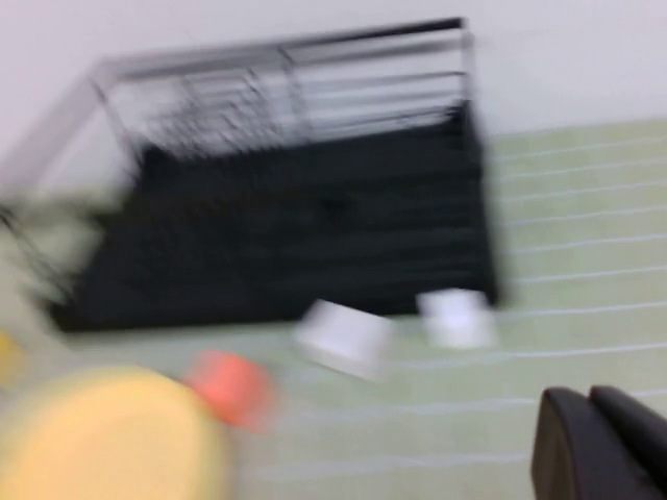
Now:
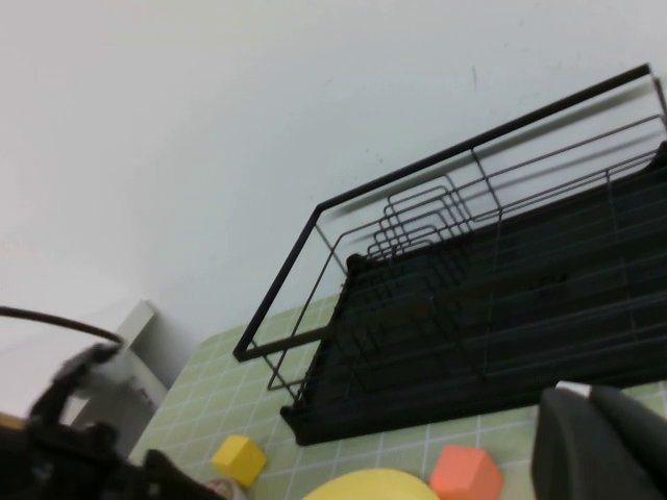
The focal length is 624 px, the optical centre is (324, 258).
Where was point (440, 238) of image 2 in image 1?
[244, 149]
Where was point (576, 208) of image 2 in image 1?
[375, 144]
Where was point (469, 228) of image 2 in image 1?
[278, 143]
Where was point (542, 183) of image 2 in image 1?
[350, 115]
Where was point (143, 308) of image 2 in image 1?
out of view
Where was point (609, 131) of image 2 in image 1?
[416, 76]
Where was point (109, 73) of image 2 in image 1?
out of view
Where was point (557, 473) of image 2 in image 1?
on the gripper
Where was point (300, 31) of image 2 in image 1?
out of view
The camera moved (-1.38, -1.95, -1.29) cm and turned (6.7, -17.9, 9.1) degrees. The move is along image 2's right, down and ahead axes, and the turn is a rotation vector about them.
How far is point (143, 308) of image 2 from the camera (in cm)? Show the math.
Match in image 1: out of view, so can't triangulate
Estimated depth ≈ 103.0 cm
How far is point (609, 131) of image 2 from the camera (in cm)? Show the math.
Match in image 1: (416, 76)
Lens distortion: small
Corrected for the turn = (416, 76) rotated by (-6.7, 17.9, -9.1) degrees = (598, 111)
Parallax in y = 111 - 131 = -20 px
Pixels from centre = 111 - 258 = -147 px
Depth = (focal length × move down - pixels from centre × move ahead) / parallax = (624 × (-1.95) - (-147) × (-1.29)) / (-20) = (-1216.8 - 189.63) / (-20) = -1406.43 / (-20) = 70.3 cm
